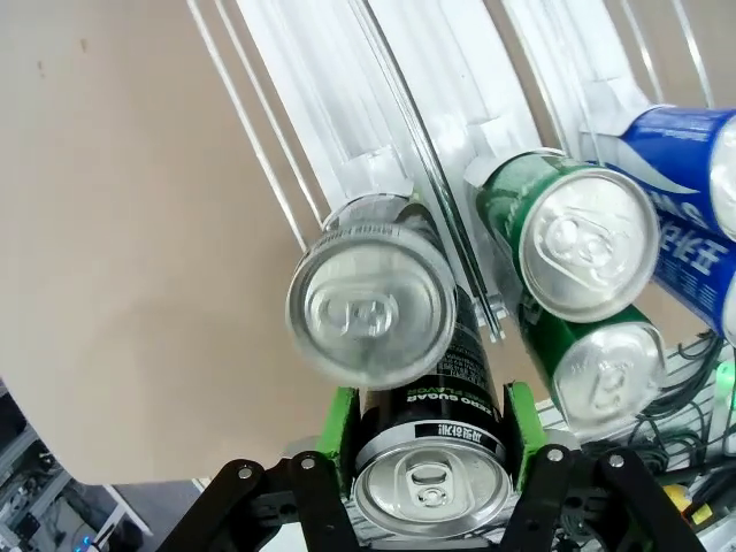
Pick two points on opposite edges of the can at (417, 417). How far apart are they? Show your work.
True size ≈ 4.5 cm
Opposite edges: (360, 426), (497, 406)
Size in pixels = √((497 - 360)² + (426 - 406)²) = 138 px
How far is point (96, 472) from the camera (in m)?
0.416
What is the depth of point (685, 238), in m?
0.154
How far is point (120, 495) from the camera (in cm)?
178.4
